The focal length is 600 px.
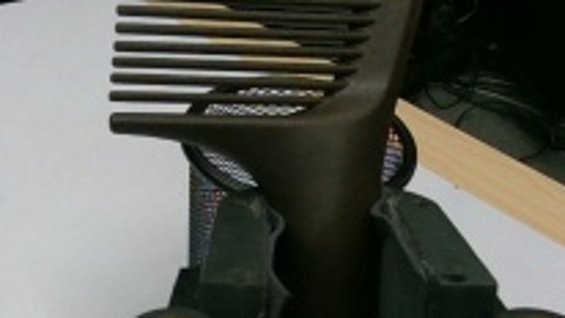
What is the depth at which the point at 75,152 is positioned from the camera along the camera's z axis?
0.366 meters

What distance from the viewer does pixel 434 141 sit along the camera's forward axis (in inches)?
18.15

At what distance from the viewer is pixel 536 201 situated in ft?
1.352

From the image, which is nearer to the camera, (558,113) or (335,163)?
(335,163)

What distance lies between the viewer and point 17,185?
33.5cm

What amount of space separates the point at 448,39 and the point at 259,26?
1.927m

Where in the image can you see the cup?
[207,196]

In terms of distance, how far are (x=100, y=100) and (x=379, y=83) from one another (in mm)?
367

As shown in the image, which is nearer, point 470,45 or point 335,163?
point 335,163

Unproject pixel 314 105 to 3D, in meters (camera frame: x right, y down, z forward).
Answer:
(0.004, -0.007, 0.084)

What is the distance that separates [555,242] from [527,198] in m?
0.073

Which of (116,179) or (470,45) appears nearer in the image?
(116,179)

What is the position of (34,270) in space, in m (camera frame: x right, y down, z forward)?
(-0.121, 0.054, 0.285)

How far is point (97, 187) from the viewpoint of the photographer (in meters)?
0.341

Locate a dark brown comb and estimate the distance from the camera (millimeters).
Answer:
(297, 53), 83 millimeters

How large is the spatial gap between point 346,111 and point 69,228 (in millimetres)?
263

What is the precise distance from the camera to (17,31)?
48.9cm

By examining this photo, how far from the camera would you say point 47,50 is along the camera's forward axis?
1.539 feet

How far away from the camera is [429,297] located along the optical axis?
0.069 meters
